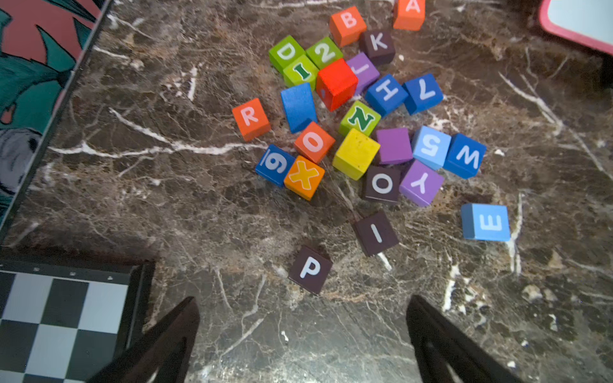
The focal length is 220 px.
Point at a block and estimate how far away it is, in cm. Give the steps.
Location: (408, 13)
Endpoints: (393, 14), (425, 15)
Size in pixels = sqrt((425 - 393)^2 + (15 - 14)^2) = 32 px
Physical size ≈ 3.3 cm
Depth = focal length * physical size / size in pixels = 220 * 3.3 / 32 = 22.7 cm
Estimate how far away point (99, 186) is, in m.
0.22
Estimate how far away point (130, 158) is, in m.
0.22
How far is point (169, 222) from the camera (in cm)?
21.0
